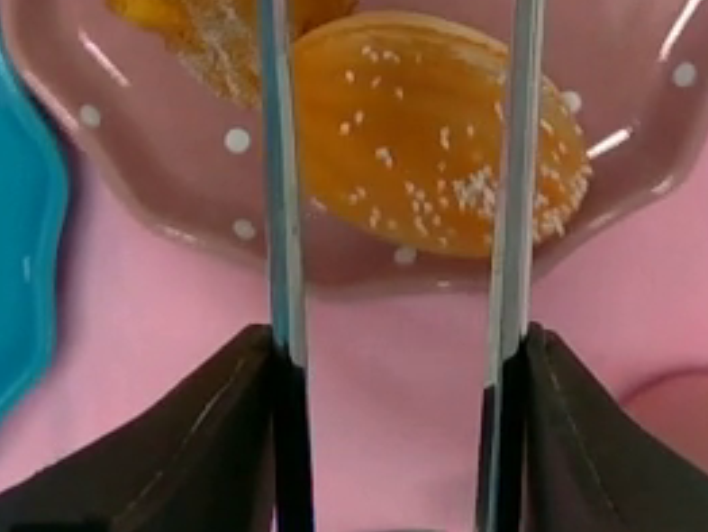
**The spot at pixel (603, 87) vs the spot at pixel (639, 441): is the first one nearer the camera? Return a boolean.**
False

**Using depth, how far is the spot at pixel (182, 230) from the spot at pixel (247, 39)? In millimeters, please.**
53 mm.

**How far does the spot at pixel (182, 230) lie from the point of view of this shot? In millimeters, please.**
279 mm.

